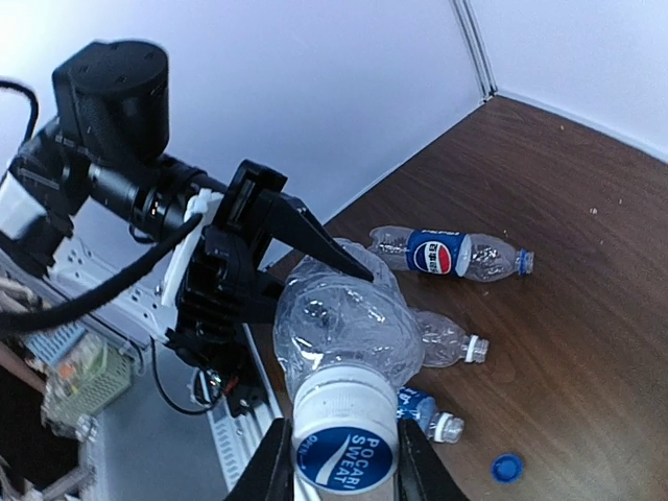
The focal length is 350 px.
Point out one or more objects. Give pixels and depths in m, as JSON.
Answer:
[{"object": "cap", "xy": [344, 430], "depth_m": 0.076}]

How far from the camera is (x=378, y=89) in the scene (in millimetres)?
638

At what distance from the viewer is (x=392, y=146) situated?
2.356 ft

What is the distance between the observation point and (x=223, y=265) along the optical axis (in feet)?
0.42

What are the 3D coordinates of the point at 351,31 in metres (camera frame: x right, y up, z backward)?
(0.022, 0.391, -0.557)

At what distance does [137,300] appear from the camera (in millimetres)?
408

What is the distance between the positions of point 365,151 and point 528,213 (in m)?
0.35

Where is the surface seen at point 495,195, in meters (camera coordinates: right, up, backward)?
(0.248, 0.084, -0.522)

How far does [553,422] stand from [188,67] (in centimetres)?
68.7

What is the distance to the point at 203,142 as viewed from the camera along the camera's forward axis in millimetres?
551

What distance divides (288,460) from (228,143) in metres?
0.57

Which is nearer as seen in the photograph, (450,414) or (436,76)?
(450,414)

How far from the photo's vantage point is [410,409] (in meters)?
0.33

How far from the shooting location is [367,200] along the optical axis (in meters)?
0.66

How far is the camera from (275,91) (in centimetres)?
56.1

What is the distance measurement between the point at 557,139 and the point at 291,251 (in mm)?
542

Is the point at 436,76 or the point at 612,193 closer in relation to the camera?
the point at 612,193

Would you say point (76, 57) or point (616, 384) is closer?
point (76, 57)
